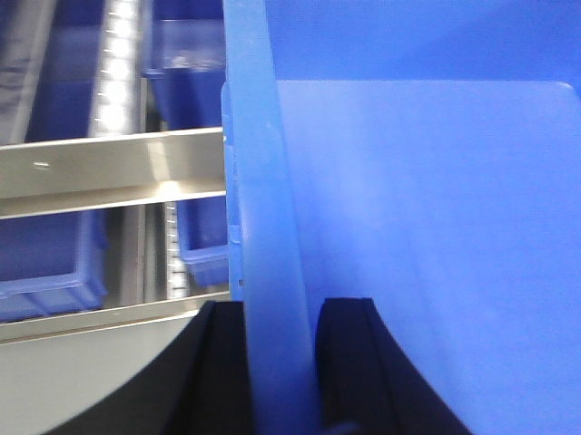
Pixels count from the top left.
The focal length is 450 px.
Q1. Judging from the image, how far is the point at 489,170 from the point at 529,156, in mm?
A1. roughly 41mm

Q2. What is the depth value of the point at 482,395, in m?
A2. roughly 0.264m

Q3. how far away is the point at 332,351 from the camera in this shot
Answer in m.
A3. roughly 0.090m

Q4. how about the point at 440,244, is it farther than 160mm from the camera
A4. yes

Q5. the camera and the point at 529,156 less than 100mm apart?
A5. no

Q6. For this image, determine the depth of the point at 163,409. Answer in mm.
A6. roughly 70mm

